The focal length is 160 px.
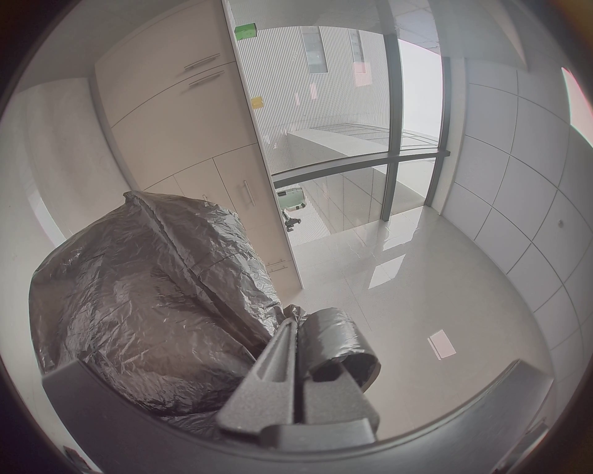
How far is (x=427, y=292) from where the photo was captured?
111.3 cm

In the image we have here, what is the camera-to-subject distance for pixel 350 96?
100.3 cm

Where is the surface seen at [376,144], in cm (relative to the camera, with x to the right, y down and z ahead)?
(76.7, -89.4, 130.3)

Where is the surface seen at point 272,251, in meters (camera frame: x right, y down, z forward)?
(-0.160, 0.091, 1.070)

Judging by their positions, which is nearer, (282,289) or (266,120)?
(266,120)

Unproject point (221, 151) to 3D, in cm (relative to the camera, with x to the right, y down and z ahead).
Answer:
(-33.6, -38.7, 62.6)

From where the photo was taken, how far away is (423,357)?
2.541 ft

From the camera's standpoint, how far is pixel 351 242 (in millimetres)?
1743

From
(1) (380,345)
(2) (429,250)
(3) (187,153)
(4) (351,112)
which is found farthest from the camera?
(2) (429,250)

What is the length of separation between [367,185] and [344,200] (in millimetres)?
293

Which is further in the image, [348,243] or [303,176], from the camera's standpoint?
[348,243]

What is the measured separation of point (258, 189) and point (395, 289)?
1347 millimetres

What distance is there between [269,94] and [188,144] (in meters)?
0.694

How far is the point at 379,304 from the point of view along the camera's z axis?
1.172 meters

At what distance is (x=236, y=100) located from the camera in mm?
507

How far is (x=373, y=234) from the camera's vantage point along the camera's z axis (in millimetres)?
1761

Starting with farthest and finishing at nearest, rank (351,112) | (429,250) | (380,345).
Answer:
(429,250) > (351,112) > (380,345)

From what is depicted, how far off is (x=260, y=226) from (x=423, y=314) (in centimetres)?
141.5

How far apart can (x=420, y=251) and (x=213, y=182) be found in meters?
1.919

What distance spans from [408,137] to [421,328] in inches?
70.75

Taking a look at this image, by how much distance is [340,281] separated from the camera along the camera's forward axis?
141.6cm

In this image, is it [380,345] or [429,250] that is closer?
[380,345]

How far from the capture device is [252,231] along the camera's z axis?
0.940 m
